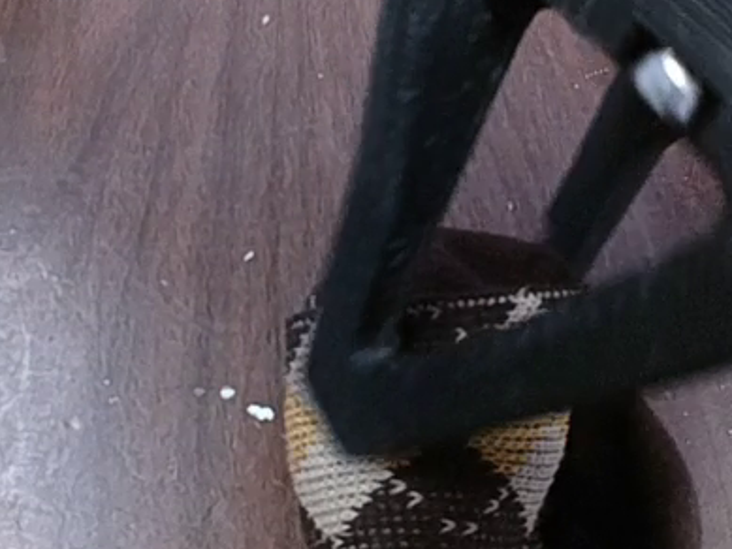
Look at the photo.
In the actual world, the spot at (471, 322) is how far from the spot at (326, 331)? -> I'd say 2.5 cm.
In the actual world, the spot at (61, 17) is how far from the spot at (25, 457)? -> I'd say 11.0 cm.
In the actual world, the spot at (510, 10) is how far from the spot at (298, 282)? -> I'd say 7.7 cm.
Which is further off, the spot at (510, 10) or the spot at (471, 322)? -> I'd go with the spot at (471, 322).
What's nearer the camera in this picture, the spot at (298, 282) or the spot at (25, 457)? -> The spot at (25, 457) is nearer.
